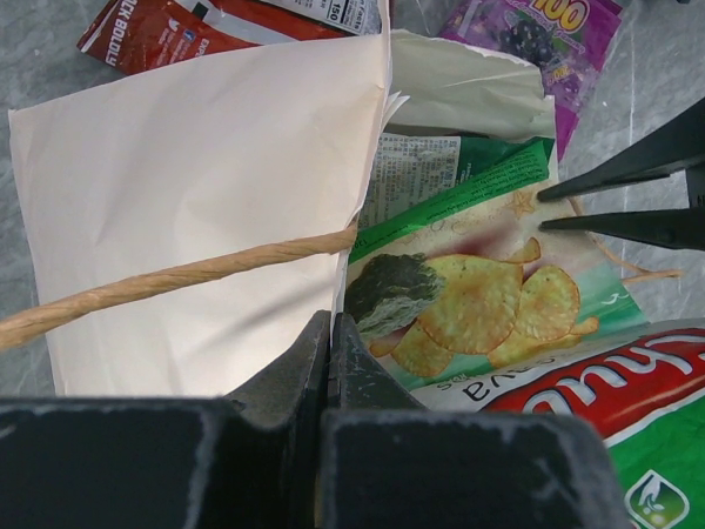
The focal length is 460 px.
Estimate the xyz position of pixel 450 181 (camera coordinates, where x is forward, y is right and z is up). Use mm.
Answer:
(300, 64, 54)

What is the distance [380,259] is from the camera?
27.3 centimetres

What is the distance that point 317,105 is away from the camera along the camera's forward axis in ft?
0.769

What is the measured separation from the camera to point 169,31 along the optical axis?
1.147 ft

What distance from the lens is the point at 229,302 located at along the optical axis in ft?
0.771

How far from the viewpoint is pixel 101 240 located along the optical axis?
293 millimetres

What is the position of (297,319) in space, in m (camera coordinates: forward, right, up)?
(0.213, -0.025, -0.025)

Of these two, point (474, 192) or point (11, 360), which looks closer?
point (474, 192)

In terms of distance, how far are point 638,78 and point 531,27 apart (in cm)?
17.2

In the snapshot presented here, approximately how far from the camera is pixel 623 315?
27.1cm

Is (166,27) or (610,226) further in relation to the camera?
(166,27)

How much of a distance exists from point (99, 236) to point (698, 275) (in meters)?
0.596

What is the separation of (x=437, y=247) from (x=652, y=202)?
35.6cm

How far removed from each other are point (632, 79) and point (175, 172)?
46.9cm

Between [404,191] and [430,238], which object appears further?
[404,191]

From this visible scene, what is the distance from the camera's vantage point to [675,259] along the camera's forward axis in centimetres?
50.4

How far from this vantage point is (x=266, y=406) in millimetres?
76

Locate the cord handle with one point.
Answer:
(155, 285)
